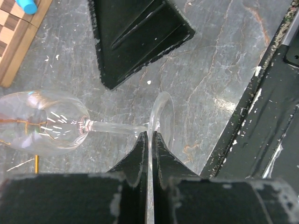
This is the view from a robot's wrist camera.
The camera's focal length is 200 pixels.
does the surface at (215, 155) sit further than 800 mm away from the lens No
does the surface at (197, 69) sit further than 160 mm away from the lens Yes
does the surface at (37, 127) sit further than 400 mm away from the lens No
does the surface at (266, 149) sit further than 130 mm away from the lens Yes
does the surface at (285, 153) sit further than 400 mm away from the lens No
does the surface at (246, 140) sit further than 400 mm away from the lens No
